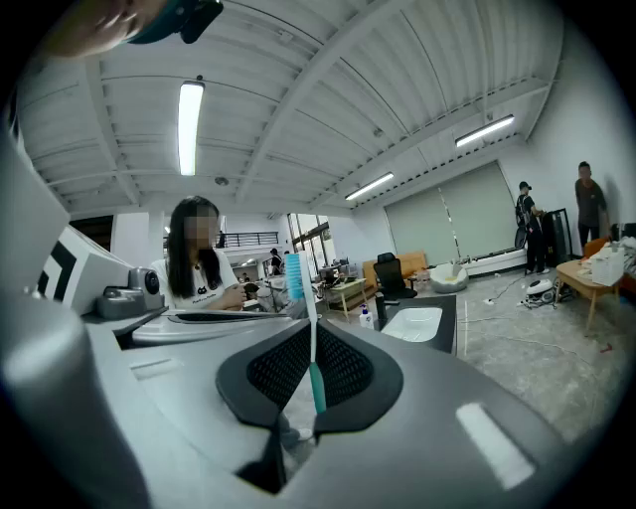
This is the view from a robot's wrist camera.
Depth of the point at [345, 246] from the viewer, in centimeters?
Close to 585.9 cm.
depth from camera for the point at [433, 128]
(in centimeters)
Estimated at 160.5 cm.
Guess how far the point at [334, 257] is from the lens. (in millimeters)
I'd say 5869 mm.
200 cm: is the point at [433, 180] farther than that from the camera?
yes
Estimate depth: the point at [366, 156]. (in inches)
About 98.4 in from the camera.
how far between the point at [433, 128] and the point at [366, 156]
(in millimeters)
Best guess: 1278 mm.
